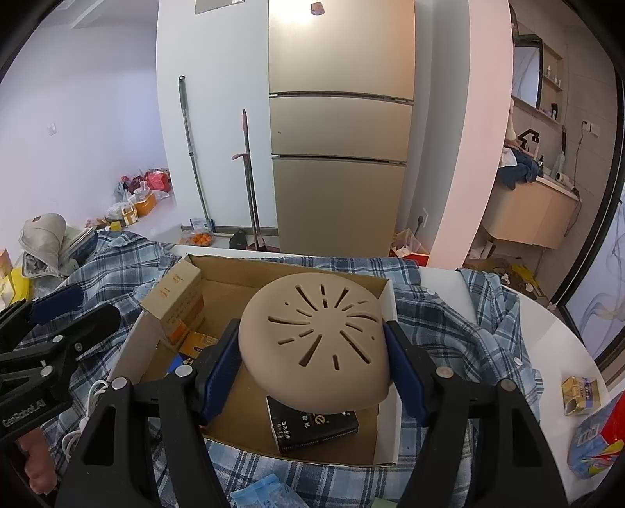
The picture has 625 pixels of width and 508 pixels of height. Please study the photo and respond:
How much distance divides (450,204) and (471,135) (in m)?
0.348

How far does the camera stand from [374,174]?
85.9 cm

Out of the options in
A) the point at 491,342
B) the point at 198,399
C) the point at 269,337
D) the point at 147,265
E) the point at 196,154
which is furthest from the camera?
the point at 196,154

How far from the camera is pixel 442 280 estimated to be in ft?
1.017

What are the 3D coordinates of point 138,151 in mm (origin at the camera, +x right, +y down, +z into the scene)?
(-2166, -1371, 2188)

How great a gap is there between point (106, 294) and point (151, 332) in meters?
0.123

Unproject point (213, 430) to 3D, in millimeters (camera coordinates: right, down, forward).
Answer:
(-82, 142, 152)

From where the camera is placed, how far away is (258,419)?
16.6cm

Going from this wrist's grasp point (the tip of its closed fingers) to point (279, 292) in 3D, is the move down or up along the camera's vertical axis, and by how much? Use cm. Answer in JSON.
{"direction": "up", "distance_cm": 2.1}

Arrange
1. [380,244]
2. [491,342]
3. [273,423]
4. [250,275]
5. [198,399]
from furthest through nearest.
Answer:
1. [380,244]
2. [250,275]
3. [491,342]
4. [273,423]
5. [198,399]

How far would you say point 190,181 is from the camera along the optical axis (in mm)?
1492

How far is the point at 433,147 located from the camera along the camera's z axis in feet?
3.467

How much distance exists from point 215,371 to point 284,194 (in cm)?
94.2

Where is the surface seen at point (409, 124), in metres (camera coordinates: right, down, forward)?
(0.353, -0.494, 0.716)

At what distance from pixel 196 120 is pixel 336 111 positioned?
101.9cm

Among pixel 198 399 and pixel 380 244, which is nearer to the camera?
pixel 198 399

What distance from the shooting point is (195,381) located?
0.070m

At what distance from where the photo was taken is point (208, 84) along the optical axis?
105.5 cm

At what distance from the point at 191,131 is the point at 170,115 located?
0.709ft

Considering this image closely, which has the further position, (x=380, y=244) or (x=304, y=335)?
(x=380, y=244)

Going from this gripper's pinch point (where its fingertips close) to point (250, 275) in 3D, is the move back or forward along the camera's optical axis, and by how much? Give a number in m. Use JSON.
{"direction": "forward", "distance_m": 0.141}

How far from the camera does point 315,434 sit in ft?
0.469

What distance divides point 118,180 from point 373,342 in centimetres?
316.9

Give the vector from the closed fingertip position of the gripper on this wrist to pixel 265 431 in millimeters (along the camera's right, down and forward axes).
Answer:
(-39, 103, 29)

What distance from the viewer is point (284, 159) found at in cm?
86.2

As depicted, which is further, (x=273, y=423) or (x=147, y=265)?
(x=147, y=265)

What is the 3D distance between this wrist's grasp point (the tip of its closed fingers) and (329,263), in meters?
0.205
